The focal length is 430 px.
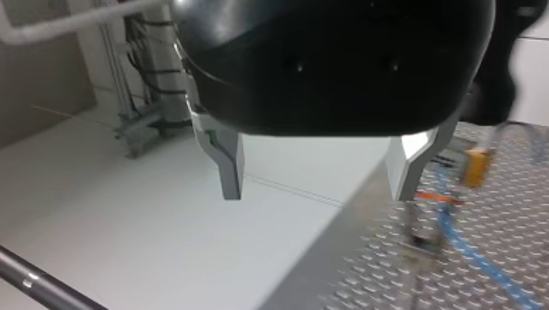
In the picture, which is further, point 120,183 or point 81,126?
point 81,126

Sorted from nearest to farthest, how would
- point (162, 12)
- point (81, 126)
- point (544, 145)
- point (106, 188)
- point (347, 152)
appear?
1. point (544, 145)
2. point (347, 152)
3. point (106, 188)
4. point (162, 12)
5. point (81, 126)

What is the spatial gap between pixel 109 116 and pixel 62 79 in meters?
0.315

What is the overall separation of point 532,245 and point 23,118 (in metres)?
2.529

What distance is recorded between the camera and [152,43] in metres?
2.038

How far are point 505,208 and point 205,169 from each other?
1.603 metres

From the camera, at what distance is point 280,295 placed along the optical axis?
0.420m

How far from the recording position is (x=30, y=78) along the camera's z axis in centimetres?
234.3

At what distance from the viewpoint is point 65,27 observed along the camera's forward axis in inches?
66.22

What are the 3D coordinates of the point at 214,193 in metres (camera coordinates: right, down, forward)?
(-0.255, 0.162, 1.829)

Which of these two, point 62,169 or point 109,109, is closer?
point 62,169

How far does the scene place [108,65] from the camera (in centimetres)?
195.3

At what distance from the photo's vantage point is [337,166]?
62.69 inches

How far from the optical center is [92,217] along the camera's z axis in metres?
1.747

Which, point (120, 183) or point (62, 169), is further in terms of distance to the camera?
point (62, 169)

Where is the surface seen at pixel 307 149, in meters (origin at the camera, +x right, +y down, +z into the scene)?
(0.126, -0.021, 1.630)

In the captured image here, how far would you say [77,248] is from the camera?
159.3 centimetres

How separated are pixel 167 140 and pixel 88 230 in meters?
0.725

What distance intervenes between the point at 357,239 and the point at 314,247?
0.050 m

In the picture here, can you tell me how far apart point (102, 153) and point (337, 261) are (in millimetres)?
1987

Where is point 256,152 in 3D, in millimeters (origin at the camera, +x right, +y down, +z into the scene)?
(-74, -12, 1793)

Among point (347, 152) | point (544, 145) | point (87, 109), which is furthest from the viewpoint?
point (87, 109)

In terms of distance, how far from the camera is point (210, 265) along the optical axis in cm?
145.9
